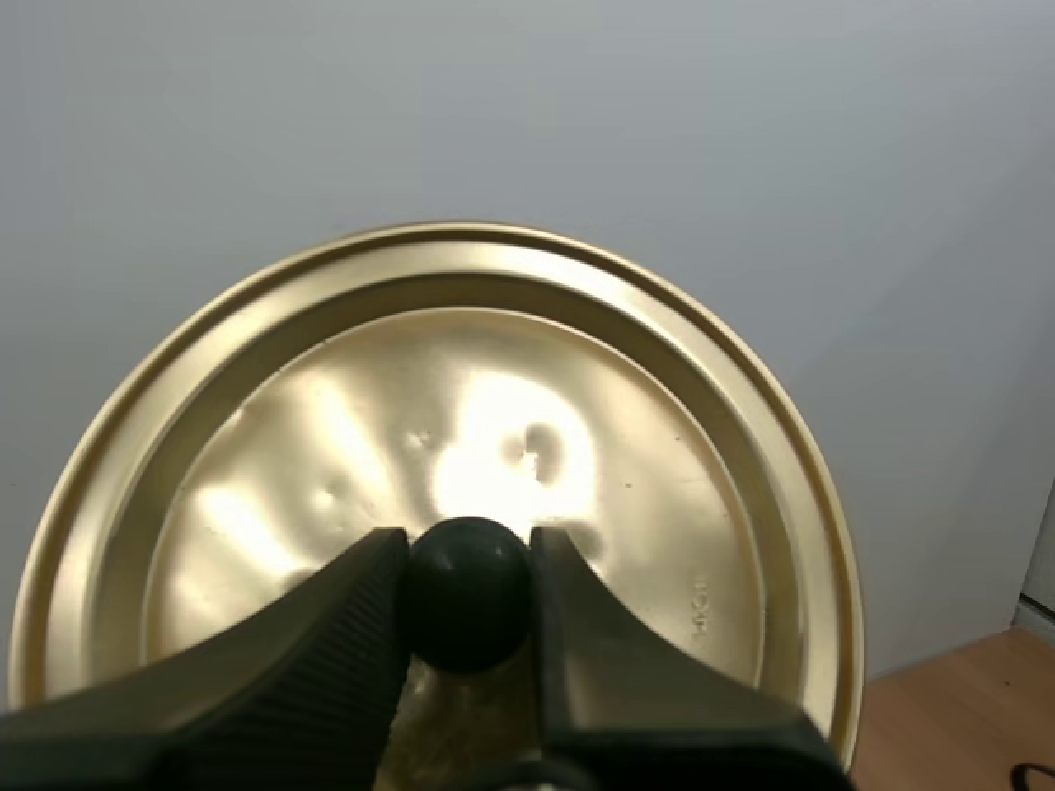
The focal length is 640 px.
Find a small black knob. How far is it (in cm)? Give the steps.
Position in the image: (464, 600)
Edge pixels: (463, 518), (463, 673)
Size in the image = 673 − 518 = 155 px
Actual size ≈ 2.8 cm
Depth = focal length × actual size ÷ size in the image = 640 × 2.8 ÷ 155 = 11.6 cm
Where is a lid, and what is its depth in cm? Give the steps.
Position in the image: (407, 378)
Edge pixels: (74, 452), (837, 505)
Size in the image = √((837 − 74)² + (505 − 452)²) = 765 px
Actual size ≈ 15.9 cm
Depth = focal length × actual size ÷ size in the image = 640 × 15.9 ÷ 765 = 13.3 cm
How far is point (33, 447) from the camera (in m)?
0.327
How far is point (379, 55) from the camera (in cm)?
32.8
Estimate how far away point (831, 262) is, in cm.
47.5
